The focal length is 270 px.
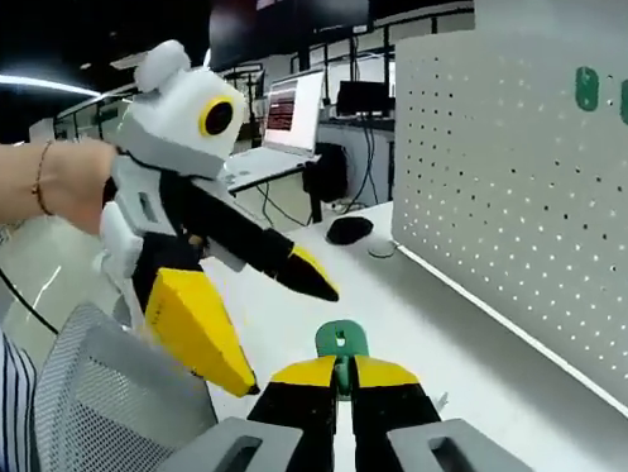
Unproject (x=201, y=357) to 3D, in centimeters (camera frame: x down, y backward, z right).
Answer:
(4.1, -7.9, -3.9)

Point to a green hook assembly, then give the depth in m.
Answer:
[341, 341], 0.125 m

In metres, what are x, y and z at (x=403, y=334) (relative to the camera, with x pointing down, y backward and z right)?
(0.128, -0.315, 0.113)

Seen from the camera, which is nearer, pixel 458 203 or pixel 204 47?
pixel 458 203

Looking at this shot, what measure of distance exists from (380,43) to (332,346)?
509.7 cm

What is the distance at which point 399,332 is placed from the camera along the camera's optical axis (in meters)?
0.32

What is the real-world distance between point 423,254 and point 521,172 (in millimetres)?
229

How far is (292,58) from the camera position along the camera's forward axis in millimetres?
4636

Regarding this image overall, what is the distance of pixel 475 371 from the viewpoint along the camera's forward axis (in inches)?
9.55

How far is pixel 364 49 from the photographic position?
13.464 ft

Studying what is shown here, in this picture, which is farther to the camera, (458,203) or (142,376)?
(458,203)

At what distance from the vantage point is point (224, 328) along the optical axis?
0.09m

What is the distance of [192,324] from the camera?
7.9 cm

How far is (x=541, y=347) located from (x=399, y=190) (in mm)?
342

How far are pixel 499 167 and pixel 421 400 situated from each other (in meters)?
0.29

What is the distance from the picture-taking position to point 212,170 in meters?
0.17

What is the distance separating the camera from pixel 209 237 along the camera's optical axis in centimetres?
19.6

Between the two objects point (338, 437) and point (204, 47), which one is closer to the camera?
point (338, 437)
